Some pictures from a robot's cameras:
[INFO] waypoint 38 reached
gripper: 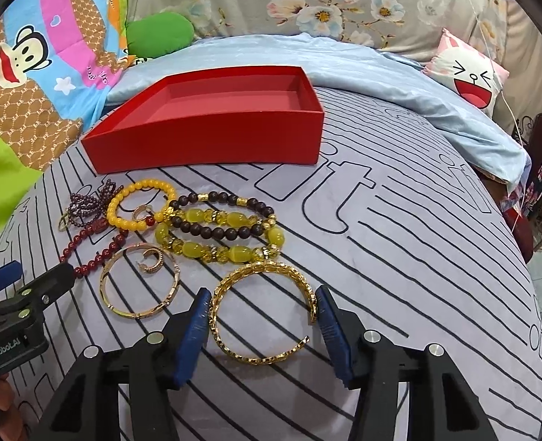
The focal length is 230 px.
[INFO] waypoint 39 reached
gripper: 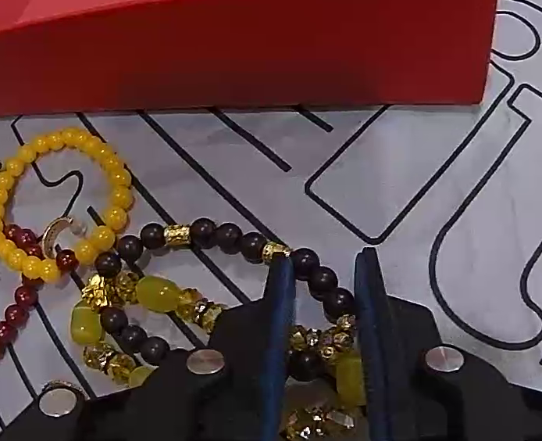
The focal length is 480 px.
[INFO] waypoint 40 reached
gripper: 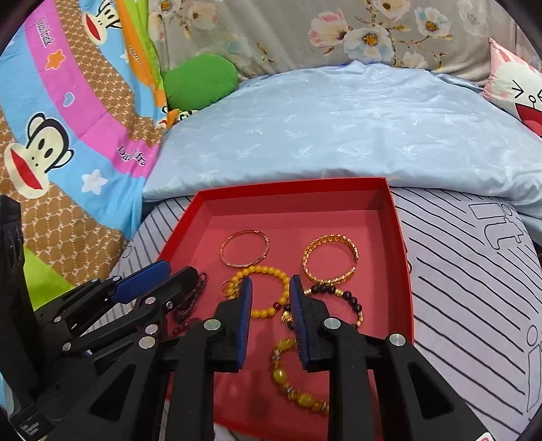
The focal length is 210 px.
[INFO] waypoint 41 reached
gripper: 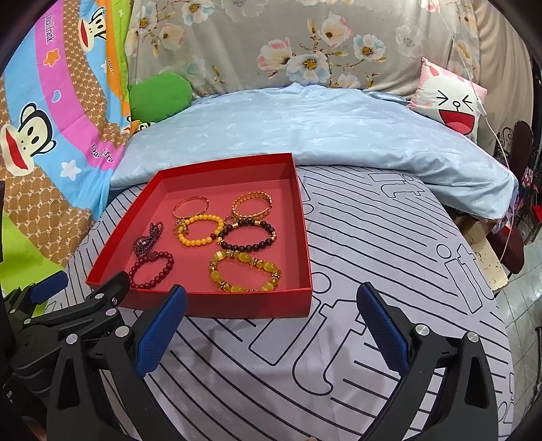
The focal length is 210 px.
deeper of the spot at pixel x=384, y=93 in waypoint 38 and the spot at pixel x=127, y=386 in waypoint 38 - the spot at pixel x=384, y=93 in waypoint 38
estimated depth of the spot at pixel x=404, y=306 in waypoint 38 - 5 in
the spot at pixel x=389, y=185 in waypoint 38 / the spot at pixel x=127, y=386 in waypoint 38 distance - 10 in
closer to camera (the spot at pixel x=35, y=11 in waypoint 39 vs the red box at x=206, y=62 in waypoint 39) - the red box at x=206, y=62 in waypoint 39
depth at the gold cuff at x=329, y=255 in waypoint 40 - 8 in
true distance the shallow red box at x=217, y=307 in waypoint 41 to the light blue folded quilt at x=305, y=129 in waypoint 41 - 17 in
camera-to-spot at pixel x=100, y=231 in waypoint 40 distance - 13 in
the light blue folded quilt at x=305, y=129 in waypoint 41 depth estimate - 17 in
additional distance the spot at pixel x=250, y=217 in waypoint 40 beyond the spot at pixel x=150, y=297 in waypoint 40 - 7 in
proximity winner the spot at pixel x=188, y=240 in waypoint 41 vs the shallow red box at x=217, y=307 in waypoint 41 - the shallow red box at x=217, y=307 in waypoint 41
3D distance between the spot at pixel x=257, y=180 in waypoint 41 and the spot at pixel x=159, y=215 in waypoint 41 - 7 in
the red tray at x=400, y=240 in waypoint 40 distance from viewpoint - 6 in
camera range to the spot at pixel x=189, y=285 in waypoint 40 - 6 in
